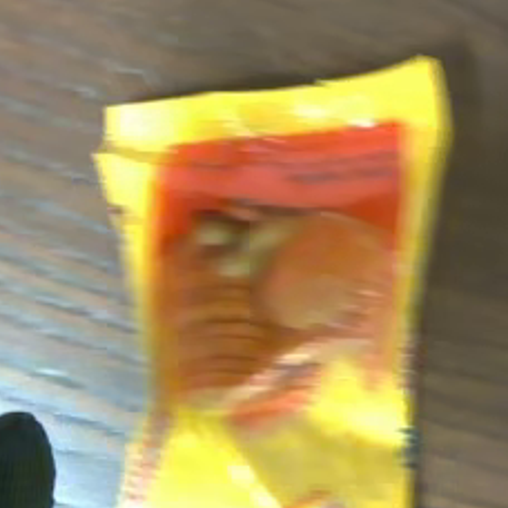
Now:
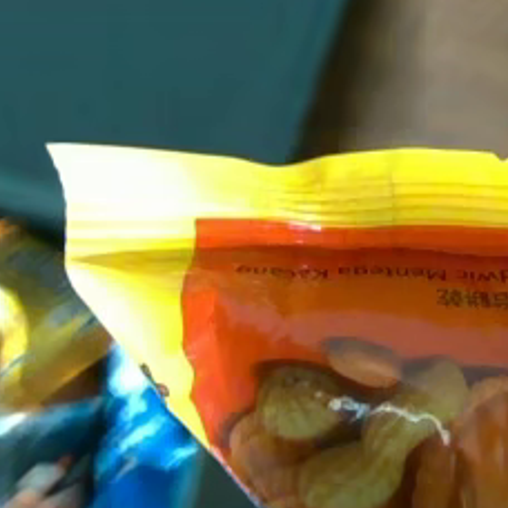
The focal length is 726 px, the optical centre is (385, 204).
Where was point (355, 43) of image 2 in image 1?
out of view
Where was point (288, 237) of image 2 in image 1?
moved
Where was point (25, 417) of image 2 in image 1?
out of view
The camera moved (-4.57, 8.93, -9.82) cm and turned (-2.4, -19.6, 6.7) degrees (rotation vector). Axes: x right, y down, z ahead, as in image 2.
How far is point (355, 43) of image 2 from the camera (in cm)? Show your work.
Match in image 1: out of view, so can't triangulate
Depth: about 26.5 cm
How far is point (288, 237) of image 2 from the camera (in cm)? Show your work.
Match in image 1: it moved, so can't triangulate
Depth: about 9.7 cm
